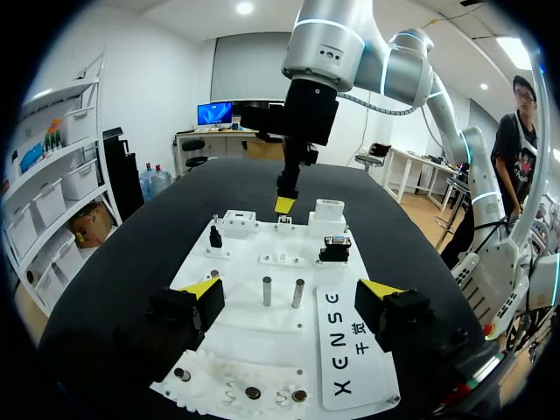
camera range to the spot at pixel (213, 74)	2374 mm
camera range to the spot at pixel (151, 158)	1725 mm
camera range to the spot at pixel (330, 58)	143 mm
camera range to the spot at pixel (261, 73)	2351 mm
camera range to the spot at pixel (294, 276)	221 mm
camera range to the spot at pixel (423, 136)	2049 mm
